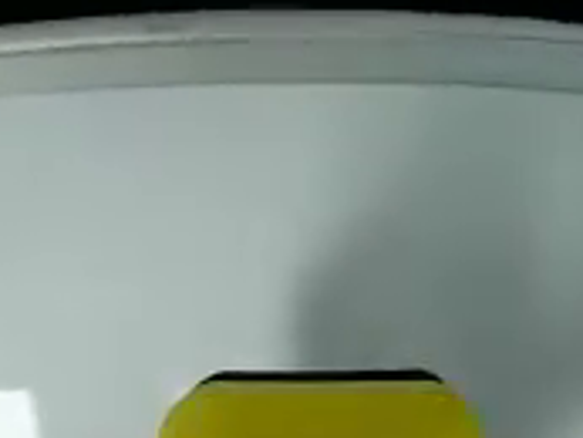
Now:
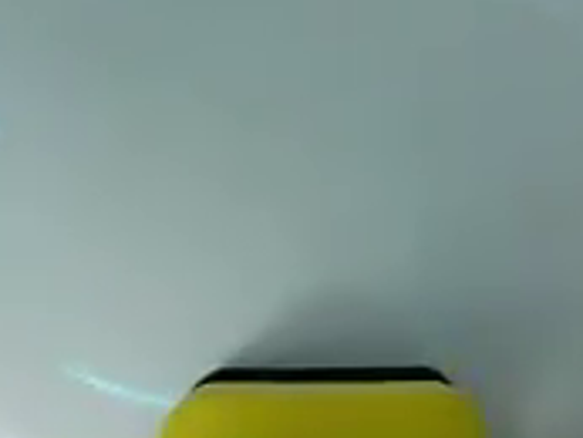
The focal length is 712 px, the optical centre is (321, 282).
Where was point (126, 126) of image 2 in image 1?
[243, 235]
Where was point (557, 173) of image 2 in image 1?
[564, 275]
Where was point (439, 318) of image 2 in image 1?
[476, 380]
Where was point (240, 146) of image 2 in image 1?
[336, 255]
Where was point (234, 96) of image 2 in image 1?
[330, 214]
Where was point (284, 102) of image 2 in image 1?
[369, 221]
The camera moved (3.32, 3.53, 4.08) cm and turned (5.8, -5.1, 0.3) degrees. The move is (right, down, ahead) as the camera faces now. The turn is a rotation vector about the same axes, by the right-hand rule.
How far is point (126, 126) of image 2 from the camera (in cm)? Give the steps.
Same point in image 1: (243, 235)
Lens distortion: too large to triangulate
Depth ≈ 12.8 cm
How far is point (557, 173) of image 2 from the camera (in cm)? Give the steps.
Same point in image 1: (564, 275)
Lens distortion: too large to triangulate
Depth ≈ 12.6 cm
